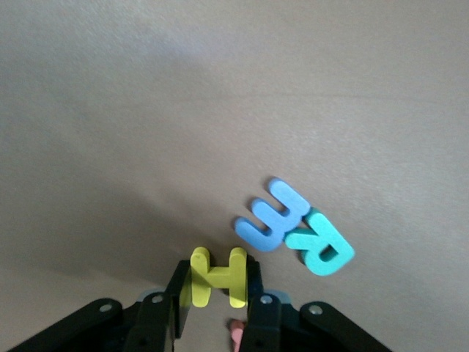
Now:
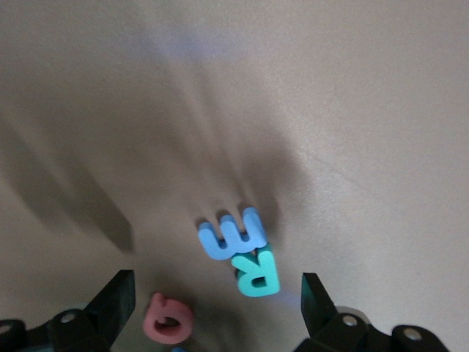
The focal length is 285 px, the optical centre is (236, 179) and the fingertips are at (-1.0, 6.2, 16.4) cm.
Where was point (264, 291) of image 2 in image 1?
[339, 261]
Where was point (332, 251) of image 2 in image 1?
[385, 180]
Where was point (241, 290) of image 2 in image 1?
[314, 271]
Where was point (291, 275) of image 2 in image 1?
[357, 229]
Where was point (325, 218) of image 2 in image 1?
[355, 150]
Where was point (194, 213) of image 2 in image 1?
[224, 215]
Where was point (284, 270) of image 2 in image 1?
[346, 227]
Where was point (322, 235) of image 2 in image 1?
[363, 168]
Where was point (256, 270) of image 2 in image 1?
[316, 242]
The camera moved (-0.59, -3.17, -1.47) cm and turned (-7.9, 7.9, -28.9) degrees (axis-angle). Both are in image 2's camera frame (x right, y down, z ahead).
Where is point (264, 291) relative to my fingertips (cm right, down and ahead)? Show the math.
Same point in image 1: (339, 261)
Lens distortion: small
Without the rotation = (339, 261) rotated by (7.9, -7.9, 28.9) degrees = (256, 247)
Shift in y = 247 - 291 = -44 px
Pixels from centre = 247 - 179 = 68 px
Depth = (focal length * move down - pixels from centre * move ahead) / shift = (285 * (-3.17) - 68 * (-1.47)) / (-44) = (-903.45 - (-99.96)) / (-44) = -803.49 / (-44) = 18.3 cm
Right of the camera = (x - centre x) * depth / focal length = (264 - 236) * 18.3 / 285 = 1.8 cm
Down from the camera = (y - centre y) * depth / focal length = (291 - 179) * 18.3 / 285 = 7.2 cm
From the fingertips = (right, down, depth) - fingertips = (1.8, 7.2, 18.3) - (-1.0, 6.2, 16.4) = (2.8, 1.0, 1.9) cm
Between the fingers? no
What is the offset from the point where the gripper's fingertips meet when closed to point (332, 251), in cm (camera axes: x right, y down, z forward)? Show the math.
Same point in image 1: (385, 180)
Lens distortion: small
Without the rotation = (385, 180) rotated by (7.9, -7.9, 28.9) degrees = (330, 201)
Shift in y = 201 - 251 = -50 px
Pixels from centre = 201 - 179 = 22 px
Depth = (focal length * move down - pixels from centre * move ahead) / shift = (285 * (-3.17) - 22 * (-1.47)) / (-50) = (-903.45 - (-32.34)) / (-50) = -871.11 / (-50) = 17.4 cm
Right of the camera = (x - centre x) * depth / focal length = (332 - 236) * 17.4 / 285 = 5.9 cm
Down from the camera = (y - centre y) * depth / focal length = (251 - 179) * 17.4 / 285 = 4.4 cm
From the fingertips = (right, down, depth) - fingertips = (5.9, 4.4, 17.4) - (-1.0, 6.2, 16.4) = (6.9, -1.8, 1.0) cm
Between the fingers? no
